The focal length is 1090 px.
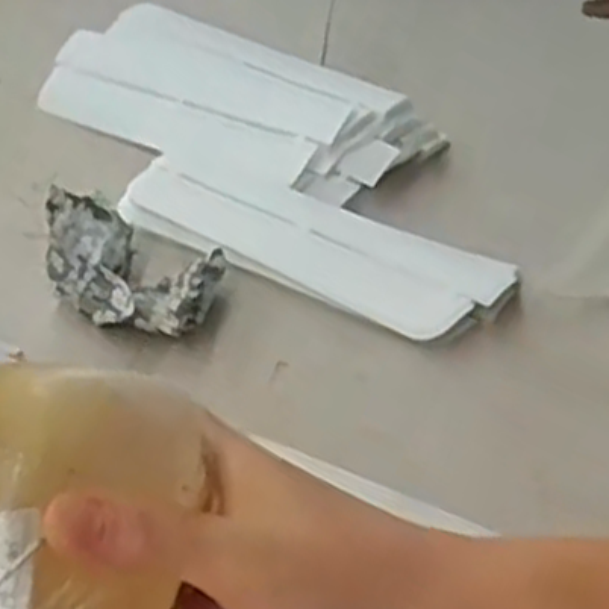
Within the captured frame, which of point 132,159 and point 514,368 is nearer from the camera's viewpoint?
point 514,368

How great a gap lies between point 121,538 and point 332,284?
0.317 metres

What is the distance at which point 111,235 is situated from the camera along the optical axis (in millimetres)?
581

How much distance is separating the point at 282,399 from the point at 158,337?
73 mm

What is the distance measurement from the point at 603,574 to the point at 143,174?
0.420 meters

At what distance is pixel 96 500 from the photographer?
281 millimetres

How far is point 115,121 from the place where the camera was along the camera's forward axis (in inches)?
28.94

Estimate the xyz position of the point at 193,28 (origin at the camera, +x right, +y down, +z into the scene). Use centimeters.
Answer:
(-7.8, -19.3, 77.9)

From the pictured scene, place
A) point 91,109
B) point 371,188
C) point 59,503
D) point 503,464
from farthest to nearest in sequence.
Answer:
point 91,109, point 371,188, point 503,464, point 59,503

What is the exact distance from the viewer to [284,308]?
0.579 meters

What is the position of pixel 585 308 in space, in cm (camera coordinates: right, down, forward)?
(15.1, 0.2, 58.4)

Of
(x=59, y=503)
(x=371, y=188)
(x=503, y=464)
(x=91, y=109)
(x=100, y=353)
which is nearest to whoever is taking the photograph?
(x=59, y=503)

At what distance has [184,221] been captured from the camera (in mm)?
629

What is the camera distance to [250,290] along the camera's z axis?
1.928 ft

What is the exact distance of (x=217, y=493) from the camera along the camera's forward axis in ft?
1.023

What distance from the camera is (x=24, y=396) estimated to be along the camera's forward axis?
0.944 feet

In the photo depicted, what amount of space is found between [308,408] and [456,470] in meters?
0.078

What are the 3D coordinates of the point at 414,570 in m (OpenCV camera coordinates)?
(0.031, 0.076, 0.307)

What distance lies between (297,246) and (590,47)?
0.478 m

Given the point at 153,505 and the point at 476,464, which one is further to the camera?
the point at 476,464

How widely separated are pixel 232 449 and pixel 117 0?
2.303 ft

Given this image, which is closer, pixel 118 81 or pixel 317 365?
pixel 317 365

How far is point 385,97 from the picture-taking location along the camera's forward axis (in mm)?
706
